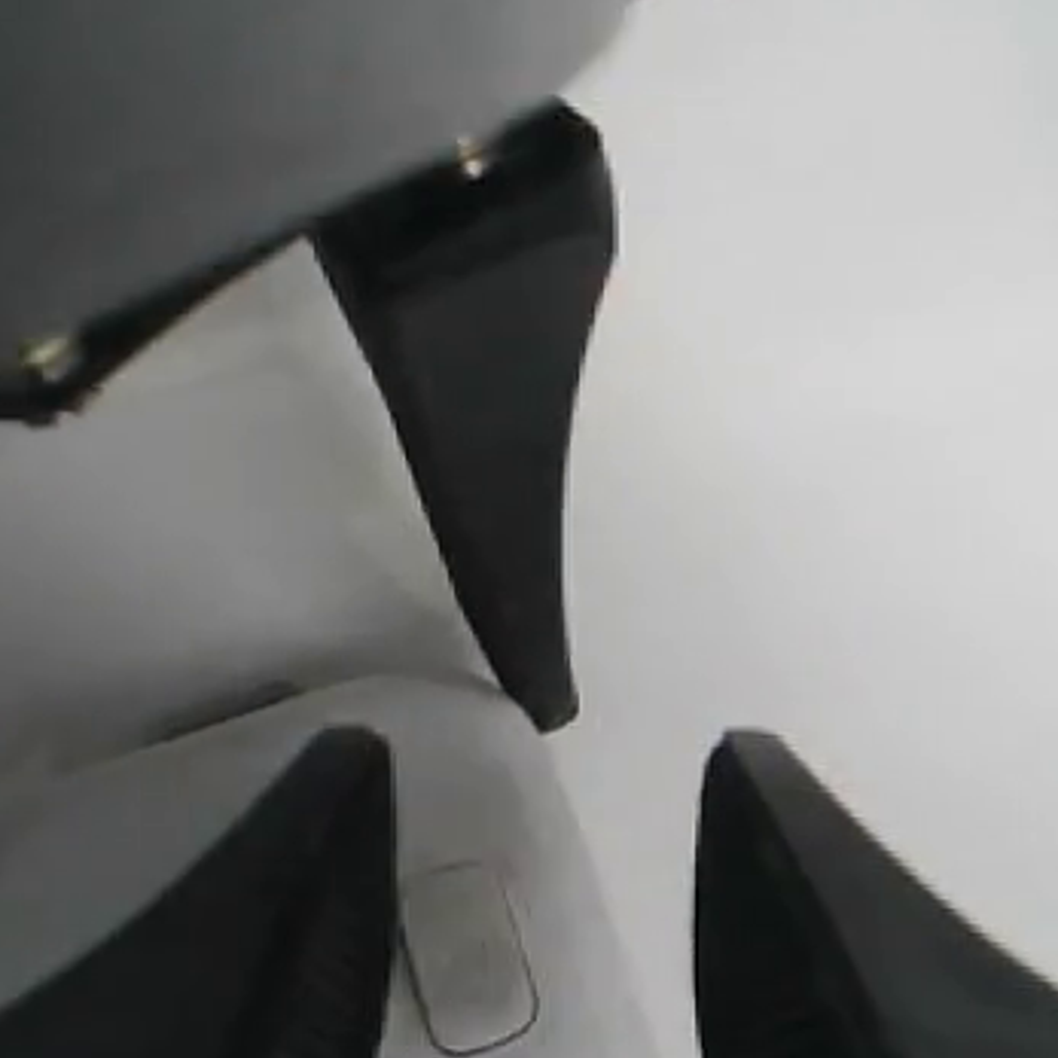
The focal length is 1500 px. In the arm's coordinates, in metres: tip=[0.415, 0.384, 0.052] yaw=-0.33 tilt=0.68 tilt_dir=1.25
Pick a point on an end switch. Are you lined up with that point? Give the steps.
End switch: pixel (471, 955)
Spot straight below the gripper: (537, 932)
Error right in the picture ≈ -0.007 m
Error up in the picture ≈ -0.002 m
Picture right, in the arm's axes = (cos(yaw), sin(yaw)) = (cos(-0.33), sin(-0.33)) = (0.946, -0.324)
Picture up, in the arm's axes = (-sin(yaw), cos(yaw)) = (0.324, 0.946)
Move = error right * picture right + error up * picture up = -0.007 * (0.946, -0.324) + (-0.002) * (0.324, 0.946) = (-0.007, 0.000) m
Goal = tip + move = (0.415, 0.384) + (-0.007, 0.000) = (0.408, 0.384) m
Length of the move = sqrt((-0.007)^2 + 0.000^2) = 0.007 m
Lined up (within 0.02 m)? 0.007 < 0.02, so yes
